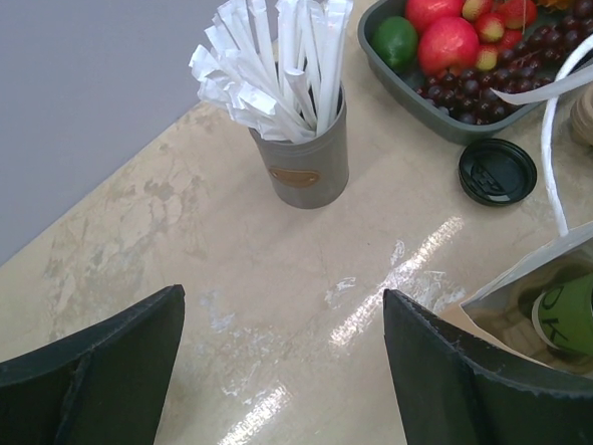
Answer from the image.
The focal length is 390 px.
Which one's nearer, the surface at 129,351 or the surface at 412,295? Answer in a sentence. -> The surface at 129,351 and the surface at 412,295 differ in depth, and the closer of them is the surface at 129,351.
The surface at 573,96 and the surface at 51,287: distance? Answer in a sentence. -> The surface at 573,96 and the surface at 51,287 are 75.0 centimeters apart.
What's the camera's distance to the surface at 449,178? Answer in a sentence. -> The camera's distance to the surface at 449,178 comes out to 50.5 centimeters.
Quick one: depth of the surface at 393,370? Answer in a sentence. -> Relative to the camera, the surface at 393,370 sits at a depth of 12.9 centimeters.
